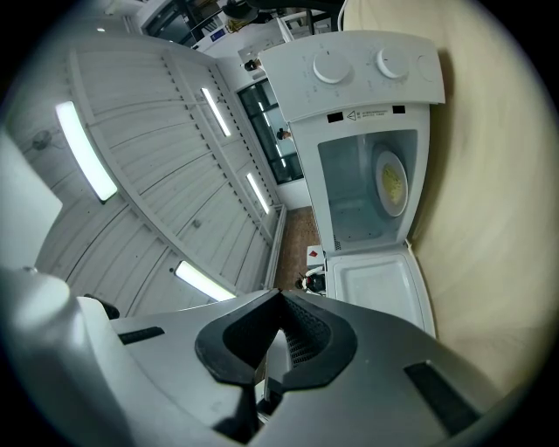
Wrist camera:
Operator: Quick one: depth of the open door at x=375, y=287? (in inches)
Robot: 10.1 inches
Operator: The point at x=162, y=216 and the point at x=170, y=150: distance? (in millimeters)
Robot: 1046 millimeters
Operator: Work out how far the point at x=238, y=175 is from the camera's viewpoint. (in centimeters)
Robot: 307.7 centimeters
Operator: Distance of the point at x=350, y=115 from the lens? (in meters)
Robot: 0.131 meters
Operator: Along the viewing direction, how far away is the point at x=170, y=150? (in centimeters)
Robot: 151.4 centimeters
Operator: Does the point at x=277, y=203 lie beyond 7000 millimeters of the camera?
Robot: No
